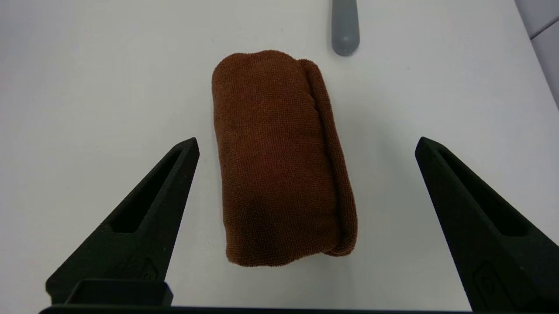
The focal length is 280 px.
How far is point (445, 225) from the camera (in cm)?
9.5
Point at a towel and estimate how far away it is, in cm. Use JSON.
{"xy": [279, 162], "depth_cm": 15.7}
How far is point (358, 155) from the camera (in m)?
0.230
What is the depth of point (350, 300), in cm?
19.7
